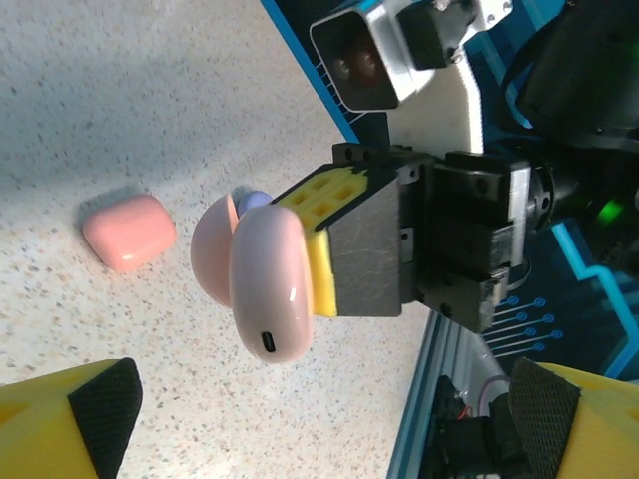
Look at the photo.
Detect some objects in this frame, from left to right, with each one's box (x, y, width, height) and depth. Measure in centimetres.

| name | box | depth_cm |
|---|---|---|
| pink rounded block | [83, 195, 94, 77] | 25.6 |
| pink rounded block | [191, 195, 47, 112] | 12.6 |
| pink rounded block | [230, 205, 84, 158] | 10.2 |

